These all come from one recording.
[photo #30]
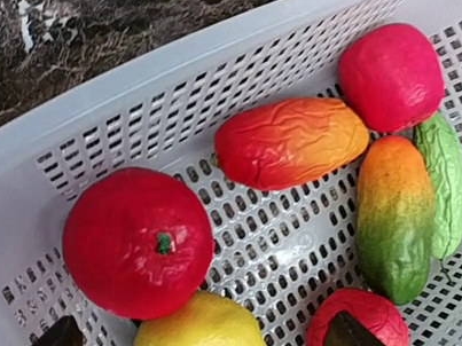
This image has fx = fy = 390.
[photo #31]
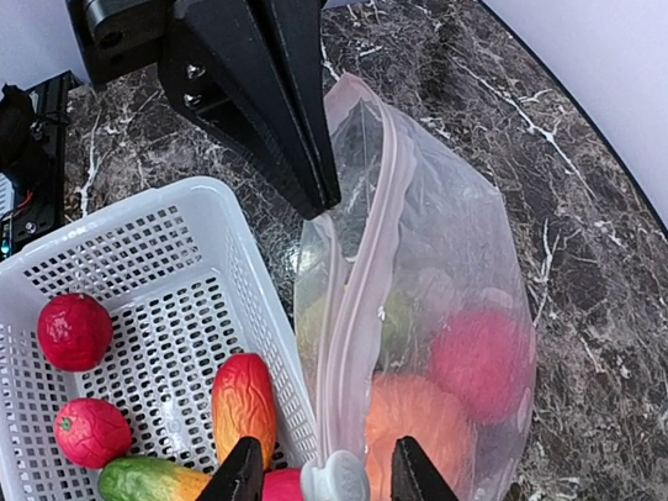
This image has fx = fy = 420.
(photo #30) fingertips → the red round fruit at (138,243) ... 7.3 cm
